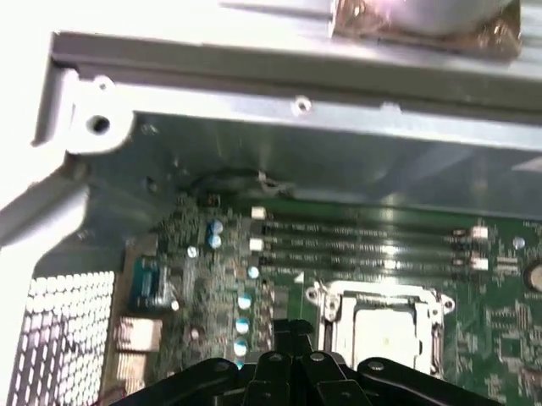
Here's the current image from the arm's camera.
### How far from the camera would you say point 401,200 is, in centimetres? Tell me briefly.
The camera is separated from point 401,200 by 21.6 centimetres.

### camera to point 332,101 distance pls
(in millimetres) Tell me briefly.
Point 332,101 is at a depth of 86 millimetres.

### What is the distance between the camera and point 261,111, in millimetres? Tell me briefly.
Point 261,111 has a depth from the camera of 85 millimetres.

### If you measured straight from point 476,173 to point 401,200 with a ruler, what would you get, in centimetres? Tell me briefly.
Between point 476,173 and point 401,200, the distance is 6.8 centimetres.

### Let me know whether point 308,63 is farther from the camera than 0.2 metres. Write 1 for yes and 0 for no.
0

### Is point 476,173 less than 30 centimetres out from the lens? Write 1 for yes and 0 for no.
1

